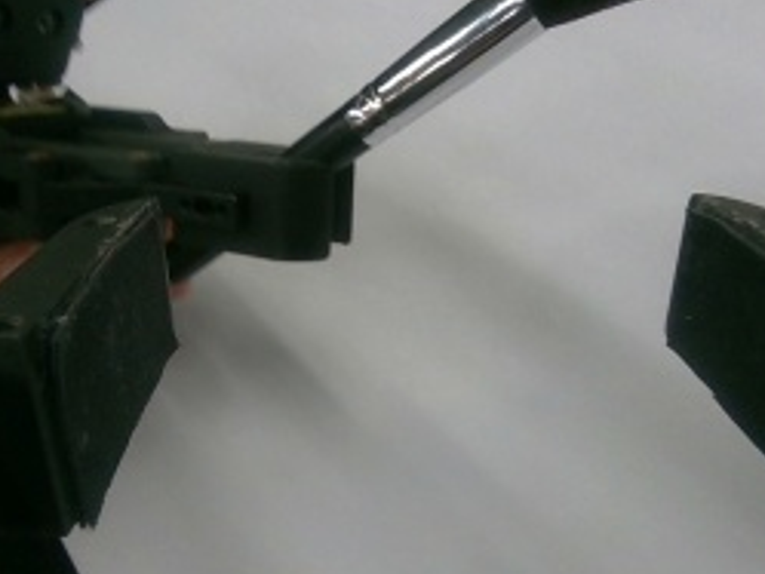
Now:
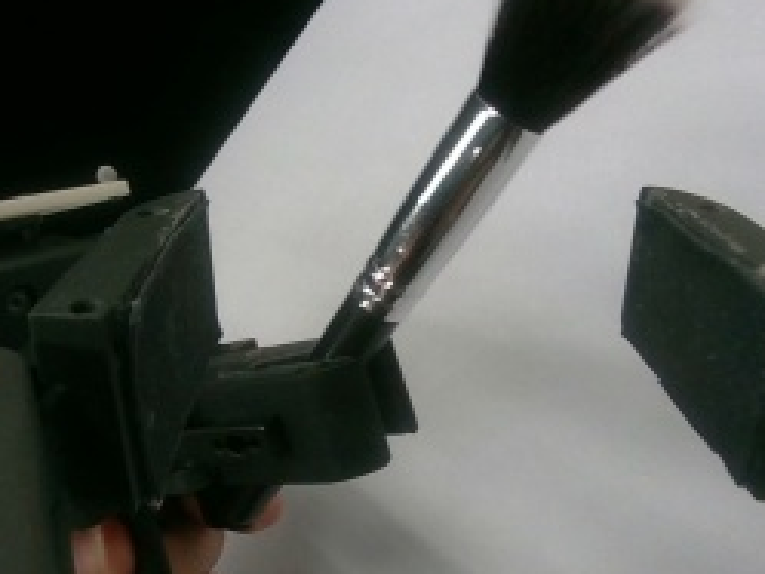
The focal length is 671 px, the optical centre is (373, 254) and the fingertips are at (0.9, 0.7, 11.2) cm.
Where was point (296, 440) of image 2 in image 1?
[256, 218]
